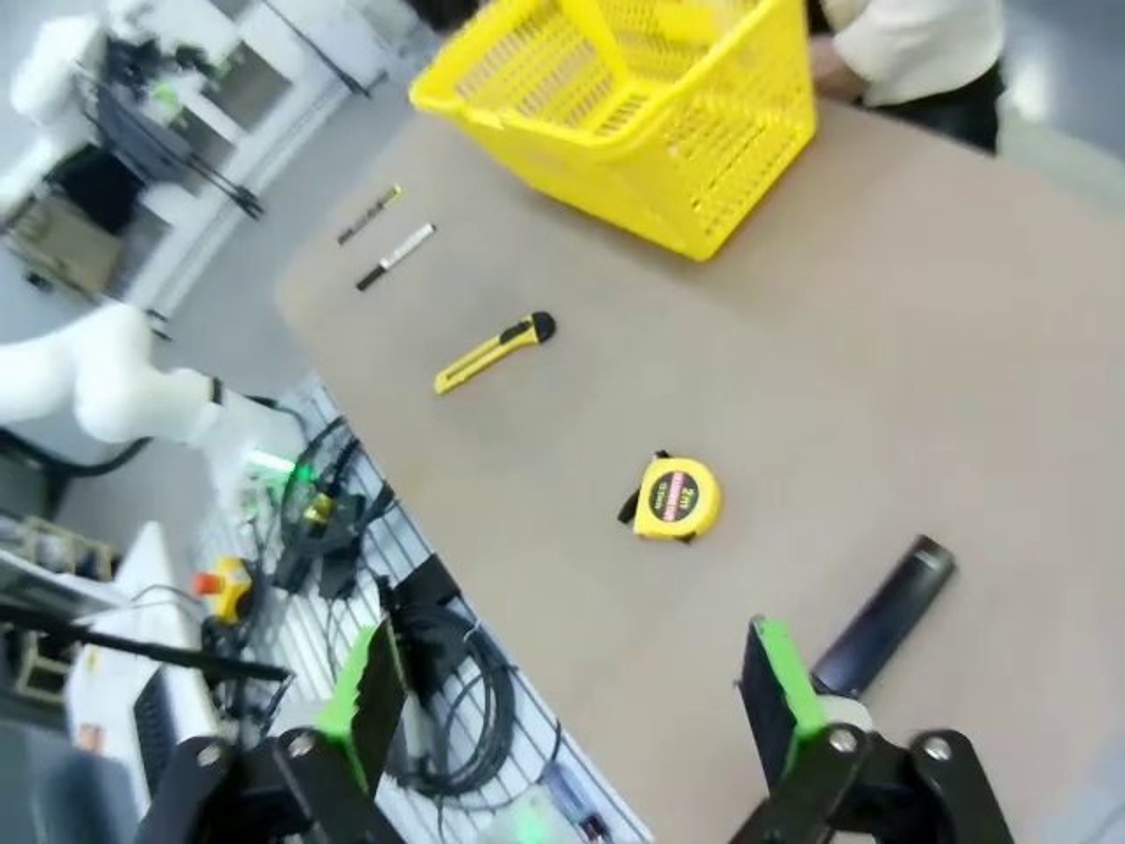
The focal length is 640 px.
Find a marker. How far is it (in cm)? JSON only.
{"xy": [428, 229], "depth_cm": 79.9}
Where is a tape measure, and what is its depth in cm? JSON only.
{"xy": [677, 500], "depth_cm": 45.1}
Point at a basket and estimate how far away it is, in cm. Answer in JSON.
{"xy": [654, 115], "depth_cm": 37.5}
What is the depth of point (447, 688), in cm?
68.3
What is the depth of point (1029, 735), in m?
0.281
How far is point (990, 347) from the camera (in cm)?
38.7
